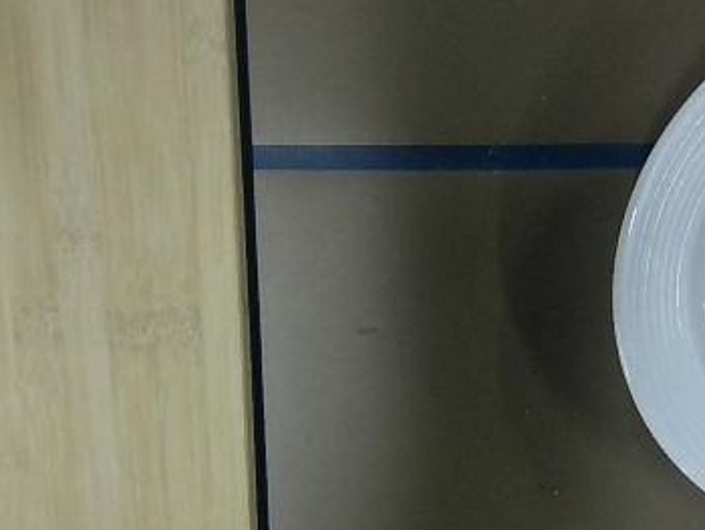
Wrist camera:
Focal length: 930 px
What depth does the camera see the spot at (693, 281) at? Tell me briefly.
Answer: Somewhere near 356 mm.
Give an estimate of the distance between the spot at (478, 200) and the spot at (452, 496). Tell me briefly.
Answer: That's roughly 131 mm.
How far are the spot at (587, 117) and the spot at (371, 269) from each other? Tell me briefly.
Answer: It's about 106 mm.
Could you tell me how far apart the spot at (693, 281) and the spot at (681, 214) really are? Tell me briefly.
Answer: Just about 29 mm.
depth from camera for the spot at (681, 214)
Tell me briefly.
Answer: I'd say 346 mm.
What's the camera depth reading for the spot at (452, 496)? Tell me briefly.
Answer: Roughly 405 mm.
